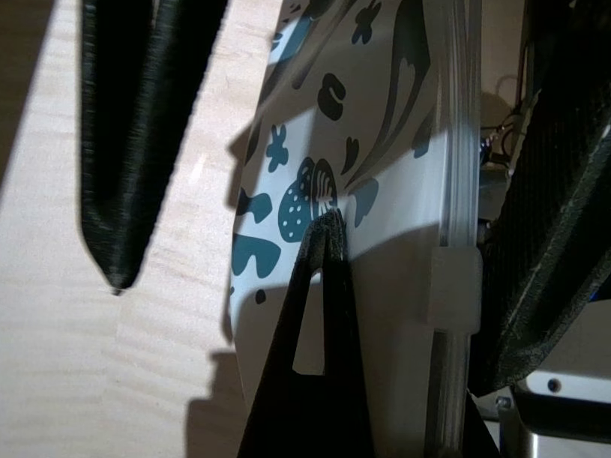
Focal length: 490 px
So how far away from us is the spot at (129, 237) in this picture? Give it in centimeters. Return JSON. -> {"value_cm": 6.8}
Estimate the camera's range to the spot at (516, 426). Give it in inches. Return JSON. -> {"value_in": 15.9}
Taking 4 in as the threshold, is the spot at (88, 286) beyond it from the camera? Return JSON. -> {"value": true}
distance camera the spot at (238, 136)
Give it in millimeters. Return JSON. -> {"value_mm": 284}
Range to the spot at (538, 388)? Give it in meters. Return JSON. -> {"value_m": 0.403}
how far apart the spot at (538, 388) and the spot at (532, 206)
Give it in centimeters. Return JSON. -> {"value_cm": 39.3}
